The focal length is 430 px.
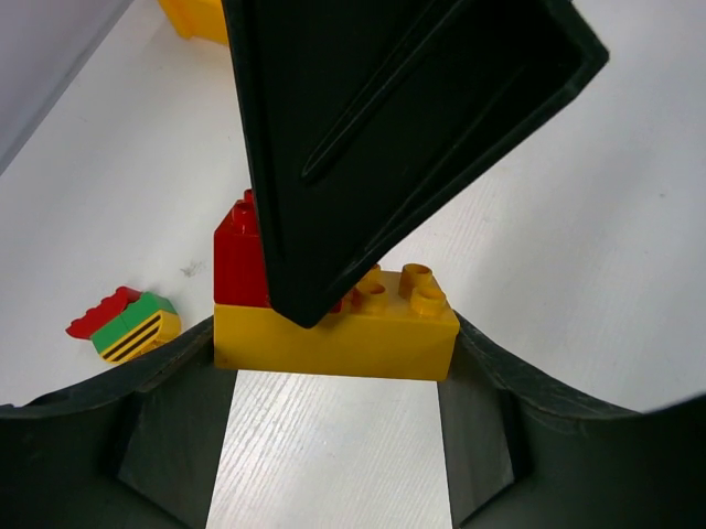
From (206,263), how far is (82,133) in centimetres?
22.2

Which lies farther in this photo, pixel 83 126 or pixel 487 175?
pixel 83 126

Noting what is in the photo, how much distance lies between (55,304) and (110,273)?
6.1 centimetres

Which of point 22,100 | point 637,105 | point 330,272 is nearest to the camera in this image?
point 330,272

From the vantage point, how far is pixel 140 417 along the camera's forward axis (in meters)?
0.079

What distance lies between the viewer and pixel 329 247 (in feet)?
0.298

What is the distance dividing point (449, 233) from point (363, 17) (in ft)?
1.060

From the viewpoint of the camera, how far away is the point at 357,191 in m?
0.084

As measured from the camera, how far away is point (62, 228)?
434 mm

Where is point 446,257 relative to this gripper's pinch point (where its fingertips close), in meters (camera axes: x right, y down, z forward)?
(0.090, -0.029, 0.225)

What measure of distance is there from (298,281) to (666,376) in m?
0.354

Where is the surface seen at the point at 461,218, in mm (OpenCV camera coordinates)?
(100, -46, 382)

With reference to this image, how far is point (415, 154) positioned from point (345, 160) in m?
0.013

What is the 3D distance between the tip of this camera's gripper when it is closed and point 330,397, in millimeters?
224

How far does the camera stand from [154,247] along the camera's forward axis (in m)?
0.414

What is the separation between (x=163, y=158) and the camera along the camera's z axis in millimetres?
441

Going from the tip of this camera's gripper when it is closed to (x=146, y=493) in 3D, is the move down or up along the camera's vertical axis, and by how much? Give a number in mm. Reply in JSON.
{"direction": "down", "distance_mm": 25}

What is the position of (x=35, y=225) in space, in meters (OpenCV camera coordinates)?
(-0.323, -0.047, 0.440)

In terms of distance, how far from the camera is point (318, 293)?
0.312 ft

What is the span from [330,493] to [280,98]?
0.331m

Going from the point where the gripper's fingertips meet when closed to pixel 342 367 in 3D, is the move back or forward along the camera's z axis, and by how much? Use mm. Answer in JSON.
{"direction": "back", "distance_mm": 35}

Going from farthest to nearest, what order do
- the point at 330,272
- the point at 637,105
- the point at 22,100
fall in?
the point at 22,100
the point at 637,105
the point at 330,272

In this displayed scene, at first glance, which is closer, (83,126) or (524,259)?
(524,259)

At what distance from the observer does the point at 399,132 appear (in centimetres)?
7.8

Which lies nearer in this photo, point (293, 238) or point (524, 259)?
point (293, 238)

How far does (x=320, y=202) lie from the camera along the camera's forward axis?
0.280 feet

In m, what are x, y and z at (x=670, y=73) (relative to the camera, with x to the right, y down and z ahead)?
(0.297, -0.183, 0.393)
